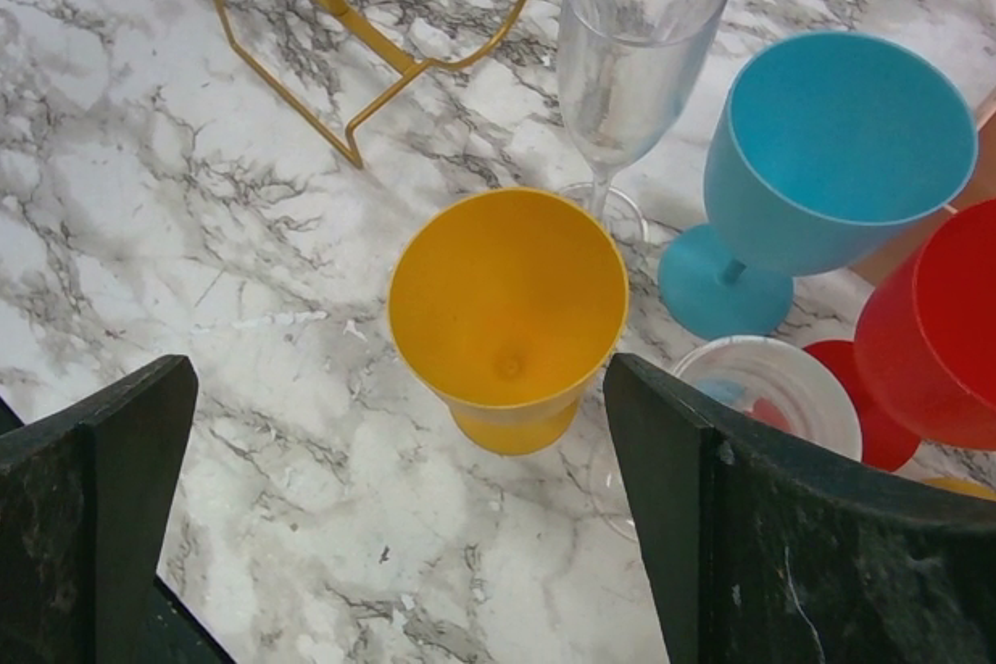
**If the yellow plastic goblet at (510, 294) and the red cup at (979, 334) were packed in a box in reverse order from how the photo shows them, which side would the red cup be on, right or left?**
left

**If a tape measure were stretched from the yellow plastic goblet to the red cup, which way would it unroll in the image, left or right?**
right

